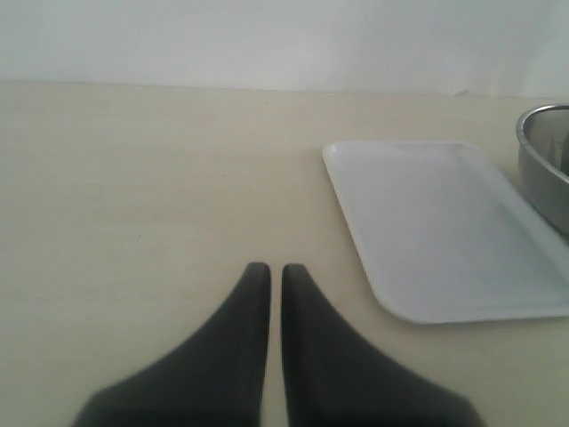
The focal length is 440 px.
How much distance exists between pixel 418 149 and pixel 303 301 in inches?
18.79

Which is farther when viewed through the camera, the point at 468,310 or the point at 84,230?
the point at 84,230

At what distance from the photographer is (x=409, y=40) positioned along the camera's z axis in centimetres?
63.0

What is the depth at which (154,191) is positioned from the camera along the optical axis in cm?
42.9

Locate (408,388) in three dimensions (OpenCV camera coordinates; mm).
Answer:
(17, 27, 61)

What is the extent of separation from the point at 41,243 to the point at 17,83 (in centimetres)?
34.7

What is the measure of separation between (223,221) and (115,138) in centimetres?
19.4

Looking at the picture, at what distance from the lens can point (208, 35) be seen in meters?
0.593

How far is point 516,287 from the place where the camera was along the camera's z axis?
363mm

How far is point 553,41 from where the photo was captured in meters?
0.646

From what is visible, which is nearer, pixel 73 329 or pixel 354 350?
pixel 354 350

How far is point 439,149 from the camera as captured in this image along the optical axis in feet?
1.771

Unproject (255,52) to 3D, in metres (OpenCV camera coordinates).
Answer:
(-0.039, -0.198, 0.619)

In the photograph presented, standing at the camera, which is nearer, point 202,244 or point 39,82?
point 202,244

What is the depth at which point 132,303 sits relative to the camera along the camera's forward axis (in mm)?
320

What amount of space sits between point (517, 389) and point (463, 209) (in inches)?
7.64

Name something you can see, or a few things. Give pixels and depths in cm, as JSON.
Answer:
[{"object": "tray", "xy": [444, 231], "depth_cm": 41.4}]

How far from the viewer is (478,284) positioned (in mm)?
363
